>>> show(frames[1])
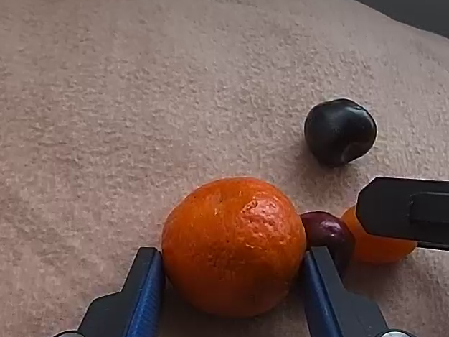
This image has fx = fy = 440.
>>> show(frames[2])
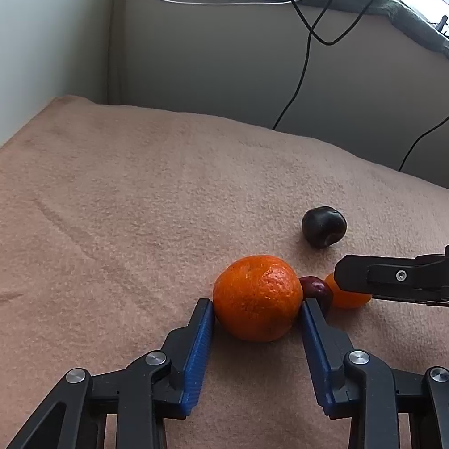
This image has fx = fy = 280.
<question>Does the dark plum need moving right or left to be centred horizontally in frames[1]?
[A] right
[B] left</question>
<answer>[B]</answer>
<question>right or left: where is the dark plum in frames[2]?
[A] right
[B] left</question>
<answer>[A]</answer>
